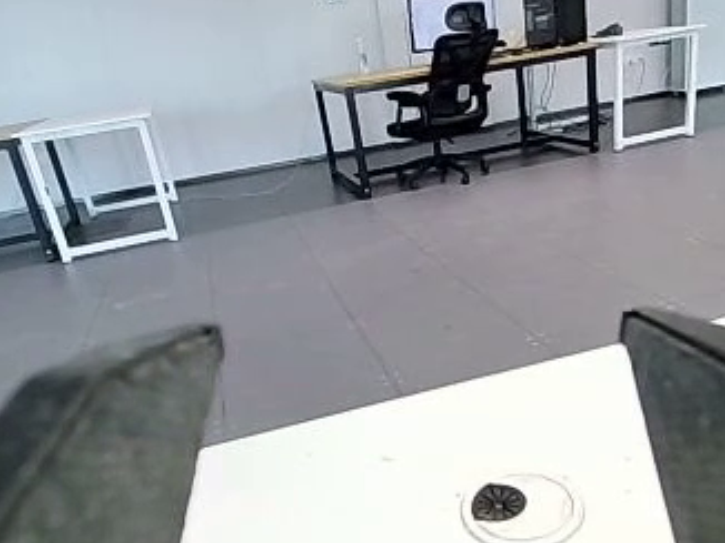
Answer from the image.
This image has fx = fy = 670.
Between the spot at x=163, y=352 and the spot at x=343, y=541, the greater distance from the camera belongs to the spot at x=343, y=541.
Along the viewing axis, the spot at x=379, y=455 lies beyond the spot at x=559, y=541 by three inches.
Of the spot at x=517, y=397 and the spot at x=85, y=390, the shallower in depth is the spot at x=85, y=390.
